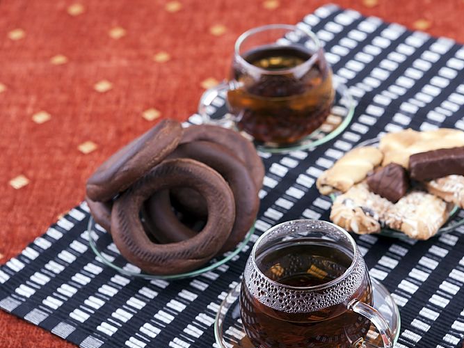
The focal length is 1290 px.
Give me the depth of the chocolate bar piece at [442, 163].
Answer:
Approximately 103.4 cm.
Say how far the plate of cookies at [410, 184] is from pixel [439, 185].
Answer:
Approximately 2.4 cm.
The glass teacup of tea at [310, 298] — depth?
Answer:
Approximately 88.9 cm.
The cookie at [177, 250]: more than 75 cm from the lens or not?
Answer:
Yes.
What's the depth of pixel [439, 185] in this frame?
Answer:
Approximately 103.8 cm.
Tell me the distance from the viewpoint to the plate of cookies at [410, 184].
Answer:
Approximately 104.6 cm.
